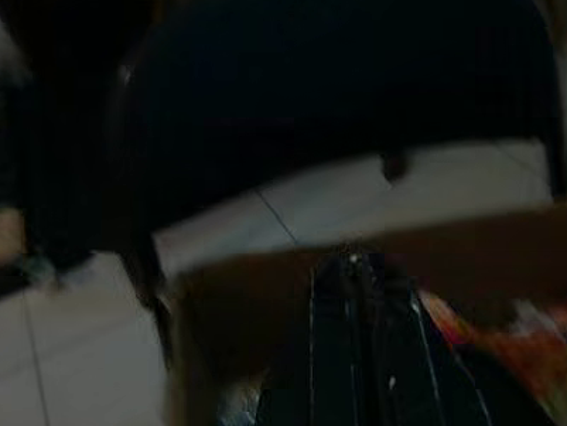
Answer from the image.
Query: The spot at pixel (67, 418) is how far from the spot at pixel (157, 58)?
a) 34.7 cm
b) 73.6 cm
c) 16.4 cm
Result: b
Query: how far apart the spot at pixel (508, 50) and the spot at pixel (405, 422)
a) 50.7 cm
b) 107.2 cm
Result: a
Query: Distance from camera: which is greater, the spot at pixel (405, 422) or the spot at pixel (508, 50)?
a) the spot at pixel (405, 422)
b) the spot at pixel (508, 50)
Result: b
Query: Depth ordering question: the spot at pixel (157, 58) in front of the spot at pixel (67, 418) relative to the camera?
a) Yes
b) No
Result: a
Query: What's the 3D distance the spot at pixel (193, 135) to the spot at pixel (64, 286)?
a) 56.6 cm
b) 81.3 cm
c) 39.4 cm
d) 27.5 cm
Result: b
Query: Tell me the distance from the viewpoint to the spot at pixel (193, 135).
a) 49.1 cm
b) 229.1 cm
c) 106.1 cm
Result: a
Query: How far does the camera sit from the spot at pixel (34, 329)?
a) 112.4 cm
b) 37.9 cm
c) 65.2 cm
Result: a
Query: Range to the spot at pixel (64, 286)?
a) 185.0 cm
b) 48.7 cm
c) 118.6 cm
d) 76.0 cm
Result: c
